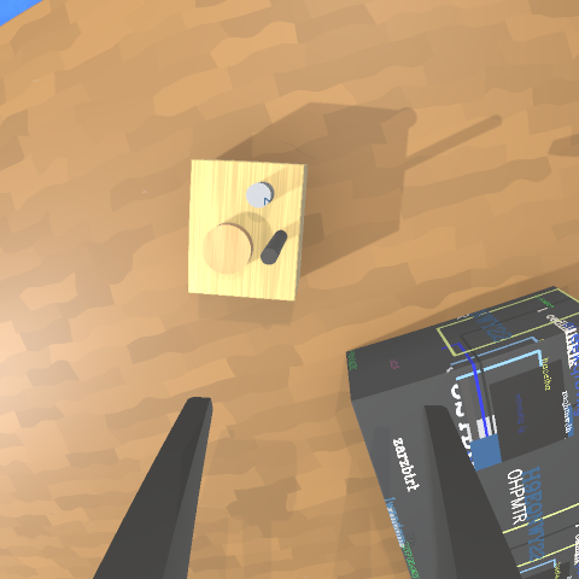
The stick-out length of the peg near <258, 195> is 0.014 meters.
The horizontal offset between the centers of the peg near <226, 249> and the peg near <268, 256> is 0.025 meters.
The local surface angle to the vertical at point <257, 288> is 90 deg.
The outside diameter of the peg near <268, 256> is 0.006 meters.
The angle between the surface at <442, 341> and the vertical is 0 deg.
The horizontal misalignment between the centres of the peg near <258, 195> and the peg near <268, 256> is 0.022 meters.
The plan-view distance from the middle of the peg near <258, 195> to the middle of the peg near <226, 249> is 0.030 meters.
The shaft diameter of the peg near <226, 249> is 0.023 meters.
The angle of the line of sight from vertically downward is 16 deg.
